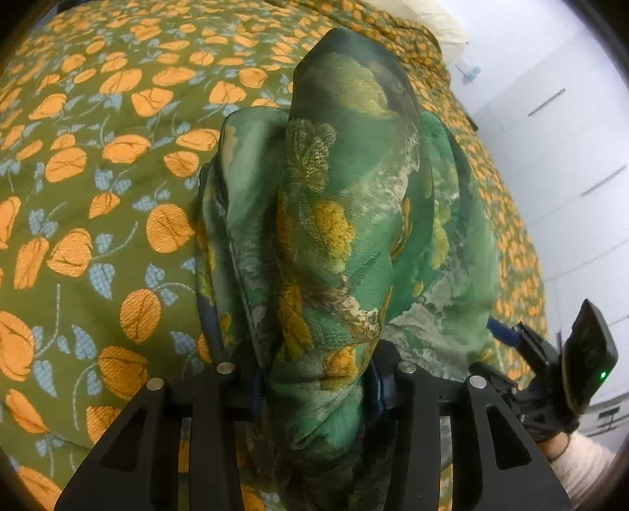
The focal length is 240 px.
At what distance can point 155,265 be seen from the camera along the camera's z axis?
117 mm

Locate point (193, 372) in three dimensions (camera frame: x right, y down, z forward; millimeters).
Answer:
(-65, 61, 110)

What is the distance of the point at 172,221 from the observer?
129mm

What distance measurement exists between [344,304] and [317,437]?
0.048m

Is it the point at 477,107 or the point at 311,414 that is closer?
the point at 311,414

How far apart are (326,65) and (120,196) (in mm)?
140

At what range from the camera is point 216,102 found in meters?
0.175

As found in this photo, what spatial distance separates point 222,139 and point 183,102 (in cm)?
12.4

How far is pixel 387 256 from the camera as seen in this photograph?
0.073 metres

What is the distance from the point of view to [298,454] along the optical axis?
6.6cm

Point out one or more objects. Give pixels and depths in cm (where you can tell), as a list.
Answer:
- green bedspread (98,189)
- garment (346,220): 6.7 cm

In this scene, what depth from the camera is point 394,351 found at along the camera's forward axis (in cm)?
8.9

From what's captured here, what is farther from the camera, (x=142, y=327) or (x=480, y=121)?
(x=480, y=121)

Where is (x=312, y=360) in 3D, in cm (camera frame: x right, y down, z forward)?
(0.0, 3.0, 6.9)

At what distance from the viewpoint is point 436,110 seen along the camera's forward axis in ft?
2.050

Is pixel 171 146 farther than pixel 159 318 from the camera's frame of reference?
Yes

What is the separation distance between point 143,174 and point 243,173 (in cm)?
9.1

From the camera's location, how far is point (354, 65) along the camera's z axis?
0.230ft
